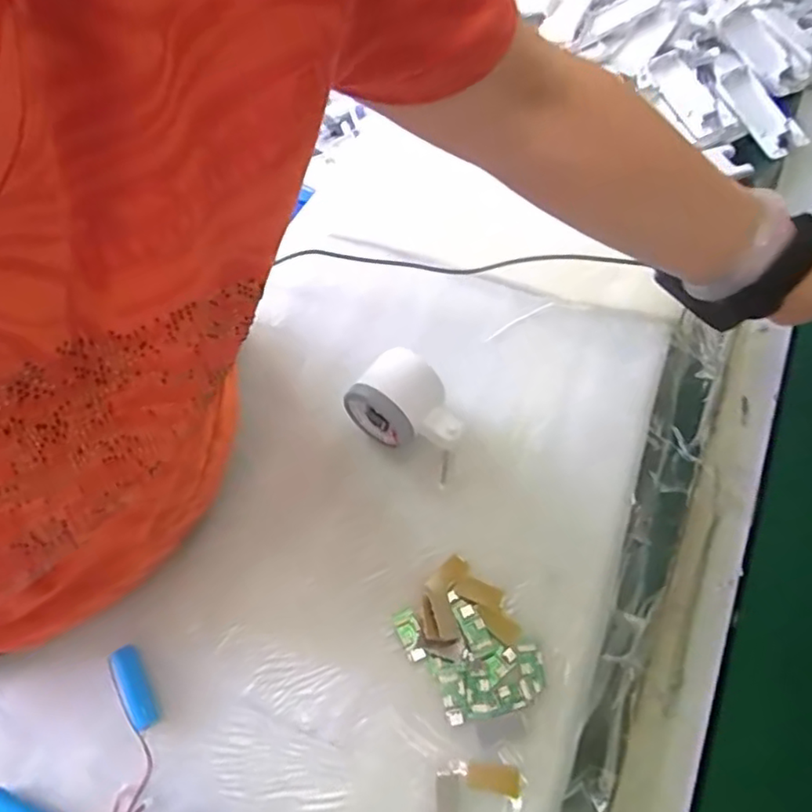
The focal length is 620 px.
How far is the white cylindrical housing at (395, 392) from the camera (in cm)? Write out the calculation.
Opposite edges: (365, 370), (450, 449)
True size ≈ 8.4 cm
Size in pixels = √((450 - 365)² + (449 - 370)²) = 116 px
Distance = focal length × true size / size in pixels = 620 × 8.4 / 116 = 44.9 cm
